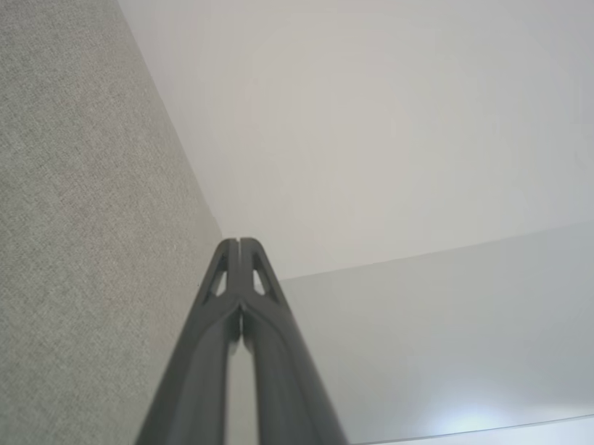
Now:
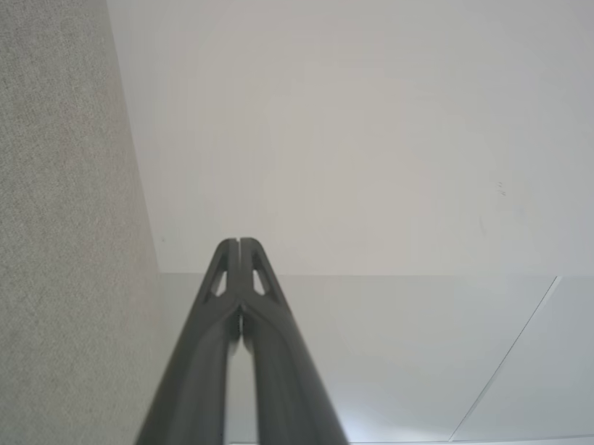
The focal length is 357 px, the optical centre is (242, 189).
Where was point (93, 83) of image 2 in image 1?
[145, 126]
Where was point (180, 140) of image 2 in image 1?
[234, 155]
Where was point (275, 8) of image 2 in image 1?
[292, 7]
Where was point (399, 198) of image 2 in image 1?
[471, 158]
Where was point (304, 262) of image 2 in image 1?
[386, 246]
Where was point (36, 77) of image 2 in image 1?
[97, 134]
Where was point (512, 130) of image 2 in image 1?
[579, 54]
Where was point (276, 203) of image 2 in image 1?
[342, 193]
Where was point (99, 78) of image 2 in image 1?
[148, 120]
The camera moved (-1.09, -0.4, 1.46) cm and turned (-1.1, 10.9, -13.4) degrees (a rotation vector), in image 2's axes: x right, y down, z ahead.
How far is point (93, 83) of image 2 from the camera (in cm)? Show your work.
Match in image 1: (145, 126)
Lens distortion: small
With the camera's turn undone = (145, 126) rotated by (1.1, -10.9, 13.4) degrees = (87, 84)
Shift in x = 87 − 93 = -6 px, too small to triangulate
Estimated depth ≈ 30.3 cm
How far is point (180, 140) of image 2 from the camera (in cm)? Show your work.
Match in image 1: (234, 155)
Lens distortion: small
With the camera's turn undone = (234, 155) rotated by (1.1, -10.9, 13.4) degrees = (175, 138)
Shift in x = 175 − 180 = -5 px, too small to triangulate
Estimated depth ≈ 60.5 cm
